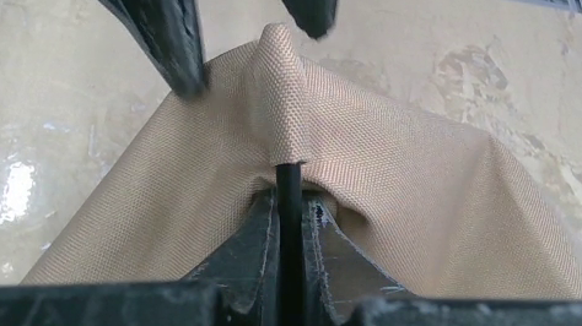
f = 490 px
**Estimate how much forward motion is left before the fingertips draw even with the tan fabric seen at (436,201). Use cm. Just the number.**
0.6

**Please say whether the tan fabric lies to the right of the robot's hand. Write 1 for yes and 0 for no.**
1

